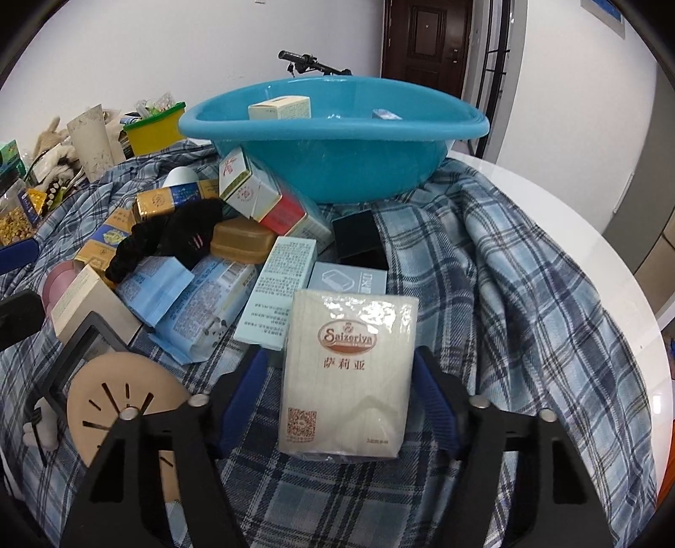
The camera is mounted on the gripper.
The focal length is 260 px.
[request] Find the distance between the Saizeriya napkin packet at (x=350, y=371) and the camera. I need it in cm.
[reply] Approximately 10.1 centimetres.
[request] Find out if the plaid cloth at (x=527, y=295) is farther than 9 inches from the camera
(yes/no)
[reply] No.
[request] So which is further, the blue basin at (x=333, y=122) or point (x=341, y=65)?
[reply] Point (x=341, y=65).
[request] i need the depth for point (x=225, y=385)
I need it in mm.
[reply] Approximately 80 millimetres.
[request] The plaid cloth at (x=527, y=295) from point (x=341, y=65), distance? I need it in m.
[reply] Approximately 2.484 metres.
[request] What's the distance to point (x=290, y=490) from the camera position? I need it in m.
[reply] Approximately 0.096 metres.
